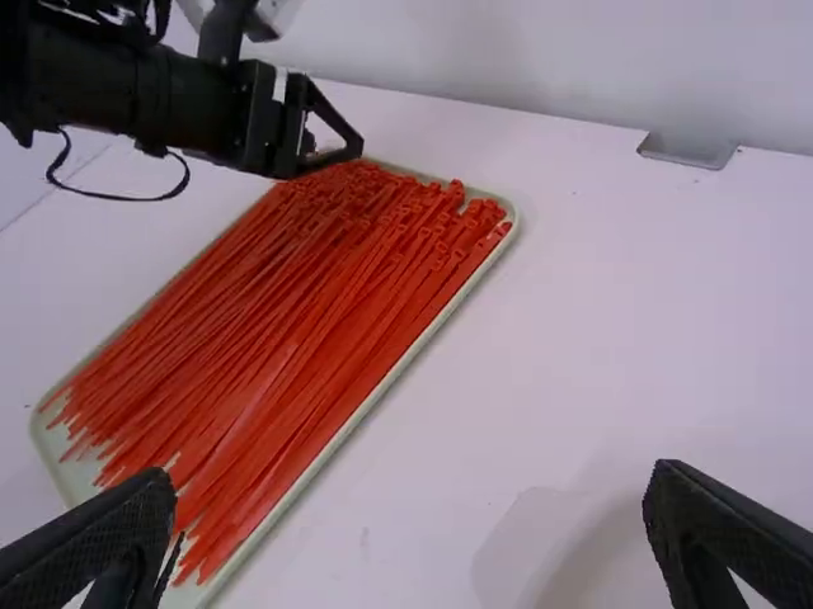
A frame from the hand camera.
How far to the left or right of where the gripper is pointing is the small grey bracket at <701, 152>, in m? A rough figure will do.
Probably 0.22 m to the right.

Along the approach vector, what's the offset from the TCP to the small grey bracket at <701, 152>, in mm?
Approx. 327 mm.

